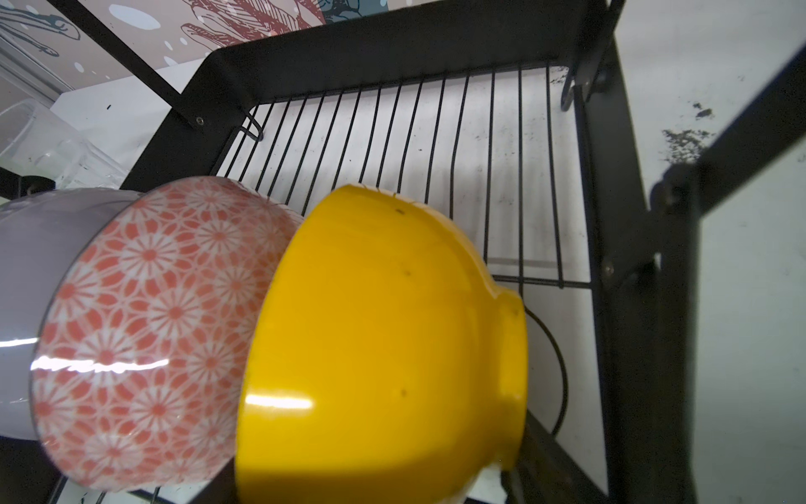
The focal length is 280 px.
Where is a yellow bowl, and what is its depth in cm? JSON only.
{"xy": [337, 387], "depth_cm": 6.1}
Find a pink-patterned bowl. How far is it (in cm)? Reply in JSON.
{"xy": [138, 364], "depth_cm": 7.4}
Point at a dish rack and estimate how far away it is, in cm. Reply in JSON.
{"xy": [415, 100], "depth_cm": 23.1}
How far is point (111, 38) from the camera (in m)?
0.172
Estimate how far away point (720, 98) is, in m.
0.177
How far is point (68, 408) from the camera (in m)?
0.073
